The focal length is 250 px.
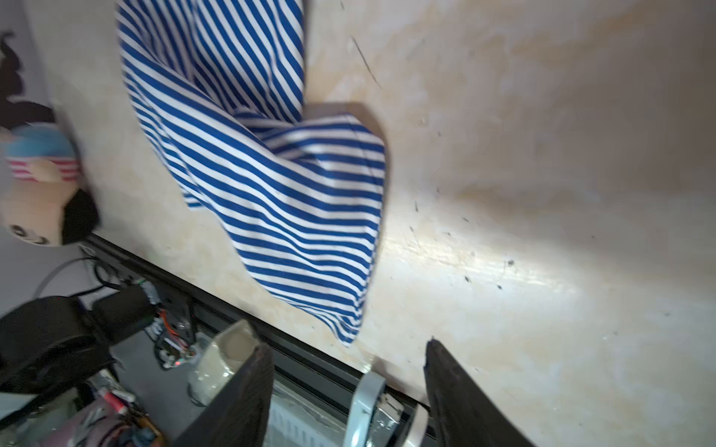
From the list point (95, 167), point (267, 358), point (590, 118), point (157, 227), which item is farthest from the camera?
point (95, 167)

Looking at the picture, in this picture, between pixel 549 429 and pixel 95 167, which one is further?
pixel 95 167

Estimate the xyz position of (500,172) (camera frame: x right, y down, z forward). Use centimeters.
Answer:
(8.1, -2.0, 13.2)

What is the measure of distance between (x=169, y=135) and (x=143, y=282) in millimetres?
305

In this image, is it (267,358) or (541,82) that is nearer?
(267,358)

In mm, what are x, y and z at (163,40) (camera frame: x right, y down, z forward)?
(-137, -120, 186)

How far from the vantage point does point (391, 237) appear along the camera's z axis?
172mm

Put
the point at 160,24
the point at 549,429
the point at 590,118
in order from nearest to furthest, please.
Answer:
the point at 590,118 → the point at 549,429 → the point at 160,24

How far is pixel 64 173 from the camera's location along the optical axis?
1.275 ft

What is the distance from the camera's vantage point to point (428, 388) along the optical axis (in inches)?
3.63

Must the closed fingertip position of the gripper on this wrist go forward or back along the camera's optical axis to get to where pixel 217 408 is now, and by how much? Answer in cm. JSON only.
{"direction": "back", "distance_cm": 3.0}

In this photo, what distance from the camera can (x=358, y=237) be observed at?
0.563 feet

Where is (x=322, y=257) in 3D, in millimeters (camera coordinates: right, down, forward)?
(-18, 30, 176)

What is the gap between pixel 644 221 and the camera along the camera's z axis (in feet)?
0.362

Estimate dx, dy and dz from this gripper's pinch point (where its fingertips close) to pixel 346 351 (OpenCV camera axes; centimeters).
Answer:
(0.0, 6.3, 12.5)

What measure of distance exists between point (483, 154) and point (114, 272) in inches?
23.50

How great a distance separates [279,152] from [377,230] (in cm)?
7.9

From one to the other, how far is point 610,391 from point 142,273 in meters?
0.515

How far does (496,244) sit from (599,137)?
0.207 feet

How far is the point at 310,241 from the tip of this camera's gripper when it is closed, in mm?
82

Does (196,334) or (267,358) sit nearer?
(267,358)

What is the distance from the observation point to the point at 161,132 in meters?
0.193

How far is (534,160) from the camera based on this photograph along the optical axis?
124mm

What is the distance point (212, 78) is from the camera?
19.5 centimetres

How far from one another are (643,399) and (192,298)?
412 millimetres

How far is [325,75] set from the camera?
0.168 meters

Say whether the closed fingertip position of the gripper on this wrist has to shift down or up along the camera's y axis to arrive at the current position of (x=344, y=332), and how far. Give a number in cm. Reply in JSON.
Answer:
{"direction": "down", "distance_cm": 4.2}
